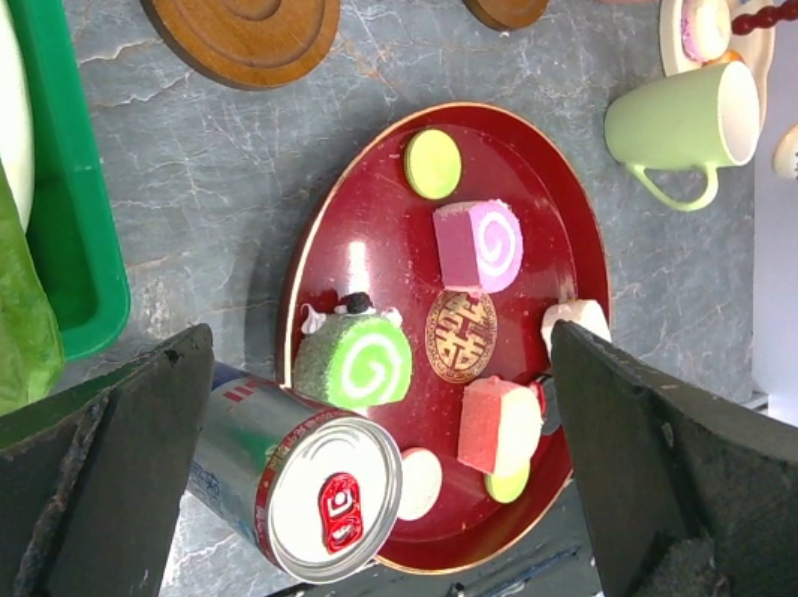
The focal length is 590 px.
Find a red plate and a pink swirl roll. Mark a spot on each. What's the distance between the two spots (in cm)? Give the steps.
Red plate: pixel (514, 165), depth: about 43.5 cm
Pink swirl roll: pixel (476, 232), depth: about 36.0 cm
Offset across the image: about 6.6 cm
Depth offset = 43.5 - 36.0 = 7.5 cm
Distance = sqrt(offset across the image^2 + depth offset^2) = sqrt(6.6^2 + 7.5^2) = 10.0 cm
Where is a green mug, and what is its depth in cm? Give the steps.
Pixel: (693, 120)
Edge pixels: (668, 76), (711, 203)
Apparent size = sqrt((711 - 668)^2 + (203 - 76)^2) = 134 px
Real size: about 10.9 cm
Depth = focal length * real size / apparent size = 590 * 10.9 / 134 = 48.0 cm
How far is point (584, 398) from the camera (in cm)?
12.1
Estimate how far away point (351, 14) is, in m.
0.345
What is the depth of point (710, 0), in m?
0.582
